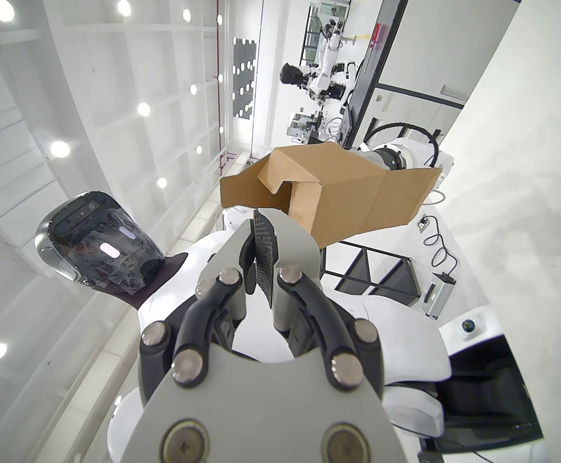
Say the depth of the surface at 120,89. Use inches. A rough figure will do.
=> 145
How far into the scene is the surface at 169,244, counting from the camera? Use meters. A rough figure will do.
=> 5.27
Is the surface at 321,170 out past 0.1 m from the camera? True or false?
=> True
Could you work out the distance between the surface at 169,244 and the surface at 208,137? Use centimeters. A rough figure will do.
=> 324
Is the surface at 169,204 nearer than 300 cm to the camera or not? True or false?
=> False
